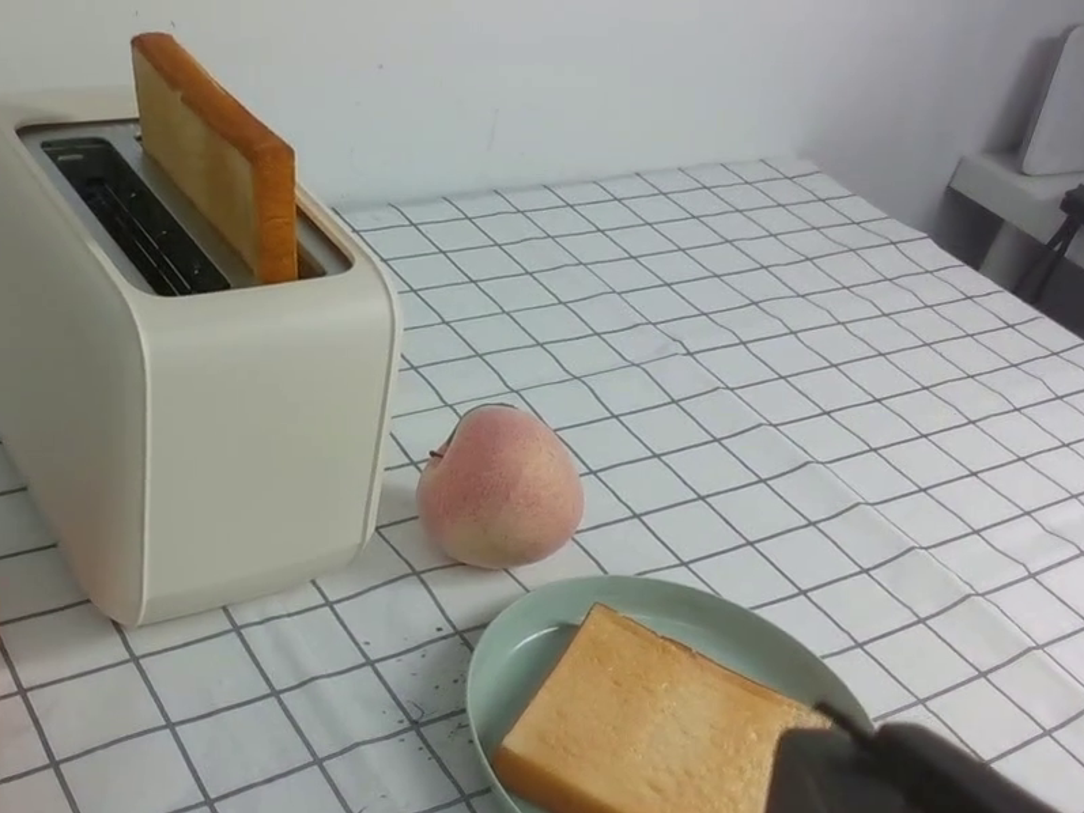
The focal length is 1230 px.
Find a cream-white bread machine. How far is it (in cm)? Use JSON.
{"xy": [178, 407], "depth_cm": 45.2}
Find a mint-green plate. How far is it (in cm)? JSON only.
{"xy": [518, 641], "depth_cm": 57.5}
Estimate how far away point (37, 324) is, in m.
0.508
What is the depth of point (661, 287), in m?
0.889
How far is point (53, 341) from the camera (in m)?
0.496
